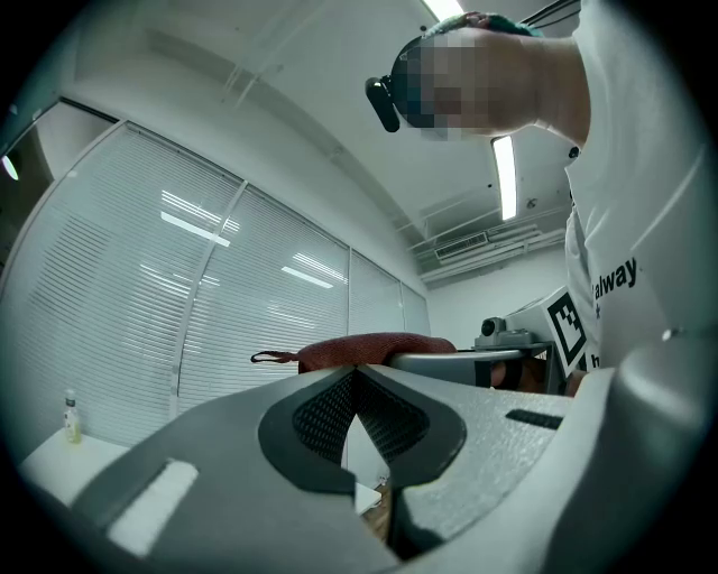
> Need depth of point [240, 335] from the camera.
approximately 0.74 metres
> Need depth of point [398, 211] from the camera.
approximately 2.66 metres
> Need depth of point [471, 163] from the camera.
approximately 1.72 metres
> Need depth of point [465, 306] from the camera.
approximately 2.87 metres
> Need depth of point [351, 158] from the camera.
approximately 1.86 metres
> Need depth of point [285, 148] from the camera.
approximately 1.26 metres
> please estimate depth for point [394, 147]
approximately 1.64 metres
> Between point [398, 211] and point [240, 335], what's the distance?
approximately 2.73 metres
